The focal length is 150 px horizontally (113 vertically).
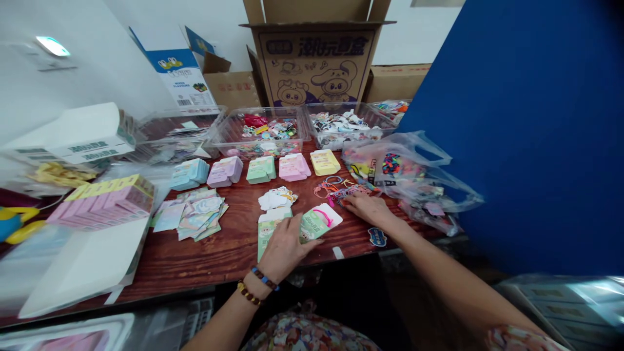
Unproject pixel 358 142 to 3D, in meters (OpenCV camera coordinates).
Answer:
(0.205, -0.173, 0.604)

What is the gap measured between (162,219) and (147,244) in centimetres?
8.0

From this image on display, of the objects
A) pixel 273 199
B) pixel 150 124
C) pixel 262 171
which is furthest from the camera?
pixel 150 124

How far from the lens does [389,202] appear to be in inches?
17.75

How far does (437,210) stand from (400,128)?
401 millimetres

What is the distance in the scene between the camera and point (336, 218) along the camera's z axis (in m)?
0.323

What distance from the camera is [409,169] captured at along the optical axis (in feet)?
1.600

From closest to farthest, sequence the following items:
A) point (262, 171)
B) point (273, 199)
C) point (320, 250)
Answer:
point (320, 250)
point (273, 199)
point (262, 171)

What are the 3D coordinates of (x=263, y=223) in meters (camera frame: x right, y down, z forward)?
(-0.112, 0.166, 0.393)

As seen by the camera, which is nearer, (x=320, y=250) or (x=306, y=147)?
(x=320, y=250)

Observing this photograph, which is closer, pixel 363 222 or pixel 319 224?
pixel 319 224

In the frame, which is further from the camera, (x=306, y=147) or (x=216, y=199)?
(x=306, y=147)

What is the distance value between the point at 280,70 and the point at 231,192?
0.806 meters

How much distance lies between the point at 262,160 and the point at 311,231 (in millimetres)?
378

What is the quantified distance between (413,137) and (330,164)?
264 millimetres

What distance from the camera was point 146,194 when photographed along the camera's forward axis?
0.436 metres

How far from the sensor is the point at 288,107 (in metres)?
0.914

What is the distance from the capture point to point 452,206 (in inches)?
14.61

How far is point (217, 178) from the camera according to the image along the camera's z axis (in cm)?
48.2

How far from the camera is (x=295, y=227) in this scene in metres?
0.298

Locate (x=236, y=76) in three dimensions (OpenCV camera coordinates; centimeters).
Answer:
(-37.1, -68.6, 79.4)

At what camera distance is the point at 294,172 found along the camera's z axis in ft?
1.630

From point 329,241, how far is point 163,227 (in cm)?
44.2
